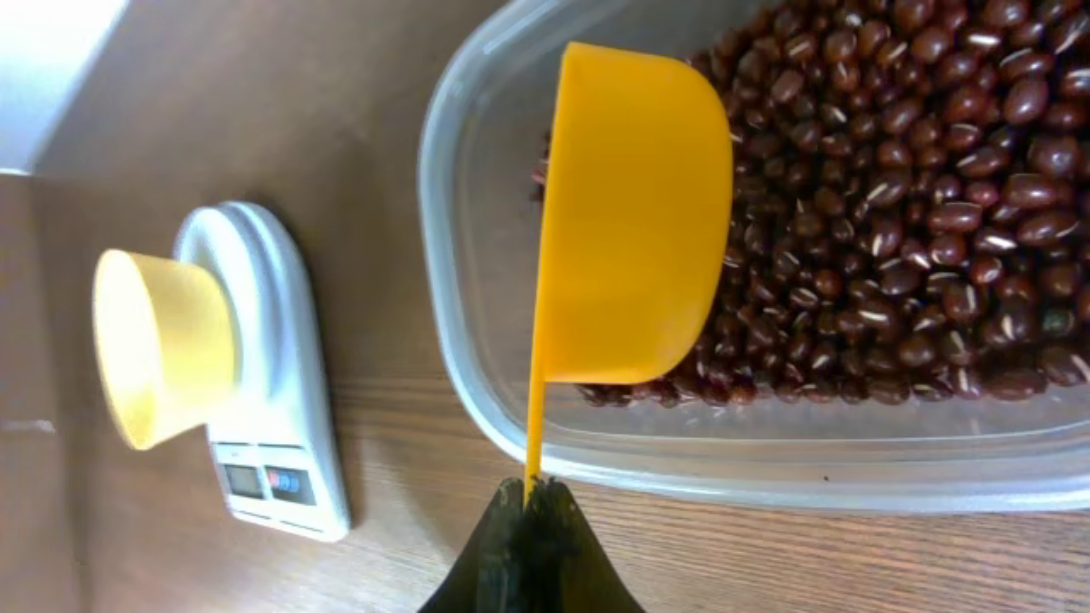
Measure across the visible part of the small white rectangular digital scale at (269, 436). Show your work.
Actual size ≈ 21.5 cm
Edge pixels: (230, 204), (290, 532)
Size in the image = sqrt((290 - 230)^2 + (532 - 204)^2) = 333 px
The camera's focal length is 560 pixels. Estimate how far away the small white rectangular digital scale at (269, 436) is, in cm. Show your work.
Distance = focal length * actual size / size in the image = 560 * 21.5 / 333 = 36.2 cm
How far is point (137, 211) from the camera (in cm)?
56.5
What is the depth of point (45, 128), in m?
0.756
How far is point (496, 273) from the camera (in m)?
0.164
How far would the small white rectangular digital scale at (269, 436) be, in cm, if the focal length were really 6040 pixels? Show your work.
Distance = focal length * actual size / size in the image = 6040 * 21.5 / 333 = 390.0 cm
